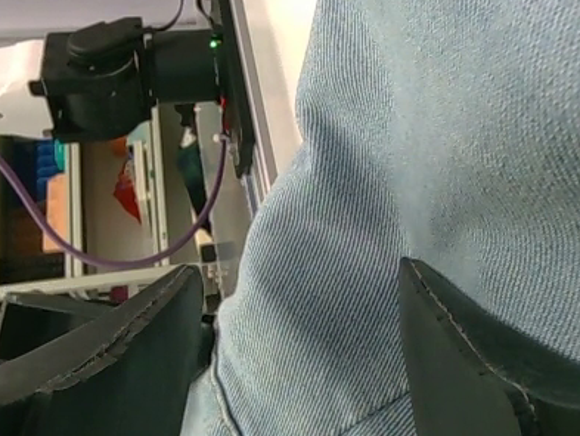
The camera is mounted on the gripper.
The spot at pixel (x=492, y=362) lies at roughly 0.081 m from the camera.
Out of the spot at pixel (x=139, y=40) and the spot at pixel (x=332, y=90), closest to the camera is the spot at pixel (x=332, y=90).
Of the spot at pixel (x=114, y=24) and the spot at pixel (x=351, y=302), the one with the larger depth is the spot at pixel (x=114, y=24).
